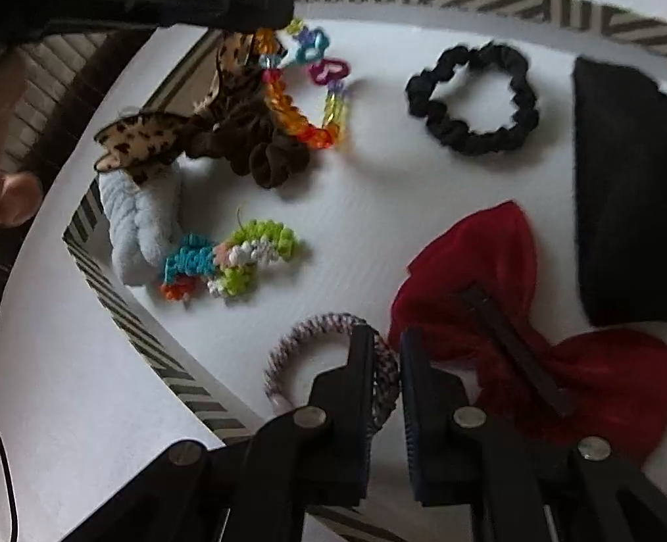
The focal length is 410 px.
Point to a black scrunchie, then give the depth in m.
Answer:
[474, 100], 0.169 m

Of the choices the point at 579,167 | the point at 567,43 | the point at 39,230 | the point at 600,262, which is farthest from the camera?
the point at 39,230

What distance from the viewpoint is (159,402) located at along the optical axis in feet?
0.62

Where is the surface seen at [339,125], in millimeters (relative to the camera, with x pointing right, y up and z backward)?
(2, 71, -189)

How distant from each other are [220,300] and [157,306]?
47 millimetres

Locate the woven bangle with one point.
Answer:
(293,344)

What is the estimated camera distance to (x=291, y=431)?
0.08 metres

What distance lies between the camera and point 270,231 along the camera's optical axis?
179mm

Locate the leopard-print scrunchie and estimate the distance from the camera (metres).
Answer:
(227, 120), 0.188 metres

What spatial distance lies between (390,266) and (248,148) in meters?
0.09

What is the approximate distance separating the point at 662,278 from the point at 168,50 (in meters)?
0.42

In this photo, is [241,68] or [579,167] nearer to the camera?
[579,167]

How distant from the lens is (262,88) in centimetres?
23.6

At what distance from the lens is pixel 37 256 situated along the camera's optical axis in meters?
0.31

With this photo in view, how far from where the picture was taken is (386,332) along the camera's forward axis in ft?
0.50

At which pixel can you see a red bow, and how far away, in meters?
(496,268), 0.126 meters

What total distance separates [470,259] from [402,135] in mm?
78

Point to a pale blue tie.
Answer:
(134, 225)

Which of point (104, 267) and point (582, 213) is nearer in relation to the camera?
point (582, 213)

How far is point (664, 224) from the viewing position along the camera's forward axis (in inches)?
3.51

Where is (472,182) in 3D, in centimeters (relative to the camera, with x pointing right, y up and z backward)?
(5.7, 3.6, -15.6)

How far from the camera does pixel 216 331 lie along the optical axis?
187 mm

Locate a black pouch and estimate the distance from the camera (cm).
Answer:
[635,193], 9.6 cm
